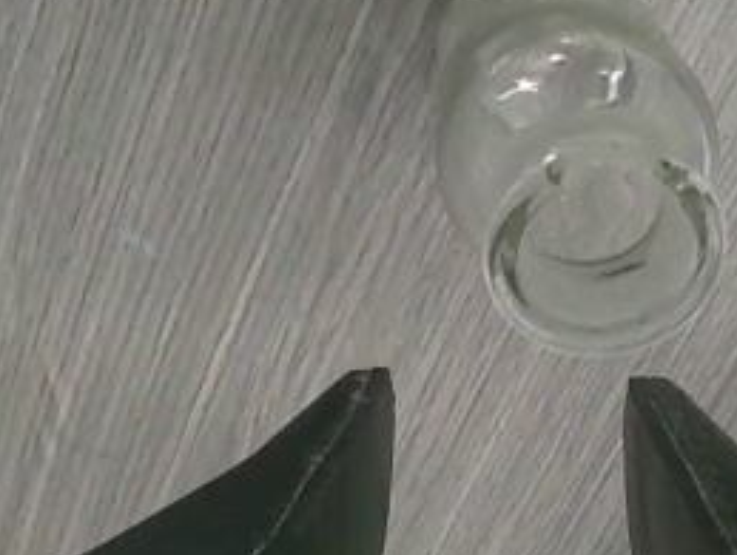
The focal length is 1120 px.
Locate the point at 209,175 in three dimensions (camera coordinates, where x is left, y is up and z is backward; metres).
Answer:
(0.032, 0.021, -0.238)

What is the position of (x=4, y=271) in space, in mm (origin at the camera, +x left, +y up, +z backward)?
(77, 1, -252)

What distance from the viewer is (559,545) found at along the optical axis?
0.290 metres

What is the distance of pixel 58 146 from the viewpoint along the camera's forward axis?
237 millimetres

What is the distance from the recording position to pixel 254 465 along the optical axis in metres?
0.111

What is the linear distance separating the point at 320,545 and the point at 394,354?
0.536 feet

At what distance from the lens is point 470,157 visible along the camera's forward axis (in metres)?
0.183

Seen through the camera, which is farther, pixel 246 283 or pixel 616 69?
pixel 246 283

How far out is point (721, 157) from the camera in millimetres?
231

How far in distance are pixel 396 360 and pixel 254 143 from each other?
6.1cm

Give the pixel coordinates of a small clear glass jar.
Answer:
[573, 155]

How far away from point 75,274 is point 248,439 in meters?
0.057

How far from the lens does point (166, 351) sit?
0.262 metres

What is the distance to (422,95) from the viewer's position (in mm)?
227

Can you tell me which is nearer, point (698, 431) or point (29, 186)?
point (698, 431)

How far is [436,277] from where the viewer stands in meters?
0.249

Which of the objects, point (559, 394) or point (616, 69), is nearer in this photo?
point (616, 69)
